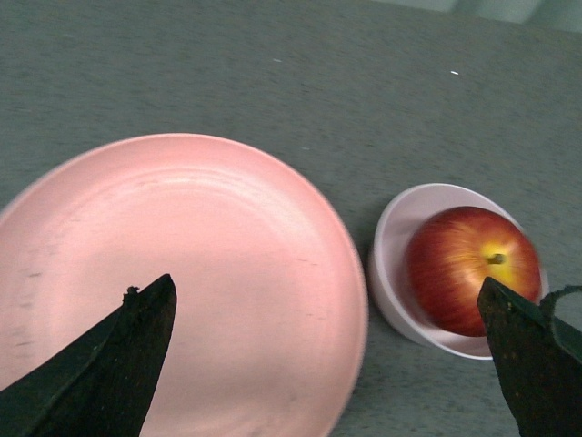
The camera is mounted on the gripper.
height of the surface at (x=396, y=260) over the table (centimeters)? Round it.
2 centimeters
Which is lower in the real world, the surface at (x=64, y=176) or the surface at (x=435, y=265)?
the surface at (x=64, y=176)
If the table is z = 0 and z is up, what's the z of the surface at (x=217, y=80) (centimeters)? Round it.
0 centimeters
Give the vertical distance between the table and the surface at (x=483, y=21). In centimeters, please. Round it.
0 centimeters
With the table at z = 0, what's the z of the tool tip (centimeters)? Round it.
15 centimeters
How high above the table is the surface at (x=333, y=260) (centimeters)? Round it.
2 centimeters
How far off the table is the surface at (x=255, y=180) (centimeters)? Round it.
2 centimeters
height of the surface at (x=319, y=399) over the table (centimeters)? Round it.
2 centimeters
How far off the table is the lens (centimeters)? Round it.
24 centimeters
